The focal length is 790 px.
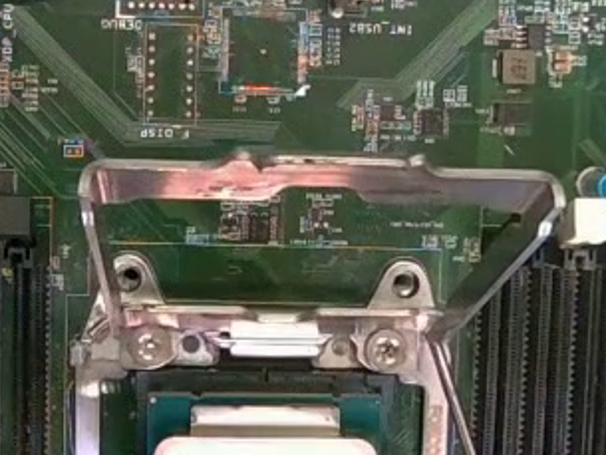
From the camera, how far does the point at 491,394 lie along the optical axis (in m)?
0.168

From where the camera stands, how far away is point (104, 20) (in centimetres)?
15.3

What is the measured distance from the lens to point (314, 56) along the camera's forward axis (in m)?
0.159

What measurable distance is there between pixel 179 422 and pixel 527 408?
0.238 feet

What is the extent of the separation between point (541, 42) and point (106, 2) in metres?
0.088

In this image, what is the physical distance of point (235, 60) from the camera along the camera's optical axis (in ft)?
0.515

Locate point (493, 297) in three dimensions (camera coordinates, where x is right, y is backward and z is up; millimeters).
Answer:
(39, -167, -14)

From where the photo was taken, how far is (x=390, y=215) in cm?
16.4

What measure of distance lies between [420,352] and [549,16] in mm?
74

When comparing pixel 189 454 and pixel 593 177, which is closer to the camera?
pixel 189 454

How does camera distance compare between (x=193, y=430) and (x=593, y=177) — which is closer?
(x=193, y=430)

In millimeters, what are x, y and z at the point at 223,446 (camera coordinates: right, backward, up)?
(-15, -142, -40)

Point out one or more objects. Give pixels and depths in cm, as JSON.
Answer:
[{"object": "motherboard", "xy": [241, 24], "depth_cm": 15.7}, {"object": "socket", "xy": [277, 380], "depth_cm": 15.7}]

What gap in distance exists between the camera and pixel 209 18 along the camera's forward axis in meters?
0.156

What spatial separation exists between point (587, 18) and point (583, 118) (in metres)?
0.020

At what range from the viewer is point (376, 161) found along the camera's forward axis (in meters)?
0.161

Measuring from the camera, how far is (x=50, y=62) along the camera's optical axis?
15.2cm

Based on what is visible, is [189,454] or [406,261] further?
[406,261]
